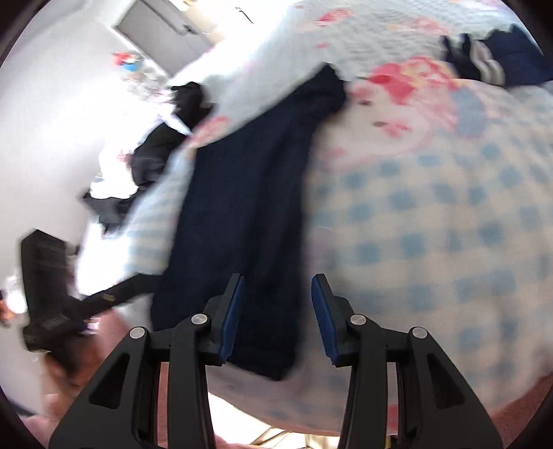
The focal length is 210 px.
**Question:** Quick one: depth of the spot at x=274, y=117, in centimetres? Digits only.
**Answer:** 22.4

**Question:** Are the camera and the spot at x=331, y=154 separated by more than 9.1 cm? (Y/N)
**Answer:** Y.

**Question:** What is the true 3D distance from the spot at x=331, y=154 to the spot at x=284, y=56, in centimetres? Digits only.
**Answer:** 40.3

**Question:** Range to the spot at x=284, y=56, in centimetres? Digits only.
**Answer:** 38.6

